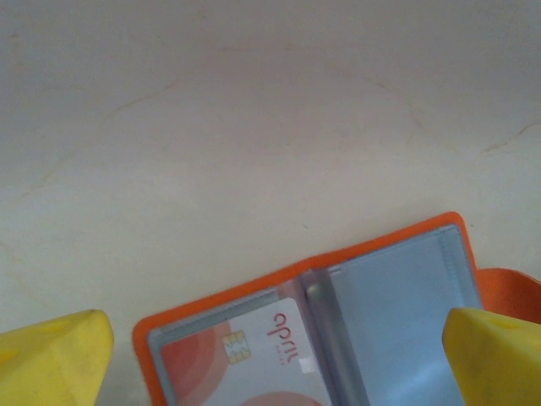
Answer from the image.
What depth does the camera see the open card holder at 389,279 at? 0.138 meters.
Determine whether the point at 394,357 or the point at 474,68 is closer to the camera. The point at 394,357.
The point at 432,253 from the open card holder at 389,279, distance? 0.023 meters.
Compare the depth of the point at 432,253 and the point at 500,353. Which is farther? The point at 432,253.
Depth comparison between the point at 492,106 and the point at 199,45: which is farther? The point at 492,106.
